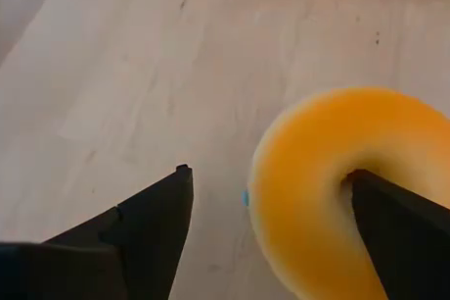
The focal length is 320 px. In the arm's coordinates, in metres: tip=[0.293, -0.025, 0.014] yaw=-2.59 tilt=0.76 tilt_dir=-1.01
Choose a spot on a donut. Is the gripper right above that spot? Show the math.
Donut: pixel (368, 128)
Going straight down, the gripper lands at: (270, 182)
Offset right in the image ≈ 0.034 m
Offset up in the image ≈ 0.018 m
Image right, in the arm's axes = (cos(yaw), sin(yaw)) = (cos(-2.59), sin(-2.59)) = (-0.852, -0.524)
Image up, in the arm's axes = (-sin(yaw), cos(yaw)) = (0.524, -0.852)
Move = offset right · image right + offset up · image up = 0.034 · (-0.852, -0.524) + 0.018 · (0.524, -0.852) = (-0.020, -0.033) m
Target = tip + move = (0.293, -0.025) + (-0.020, -0.033) = (0.273, -0.058) m
Distance to move = √((-0.020)² + (-0.033)²) = 0.039 m
Lined up (within 0.02 m)? 0.039 ≥ 0.02, so no
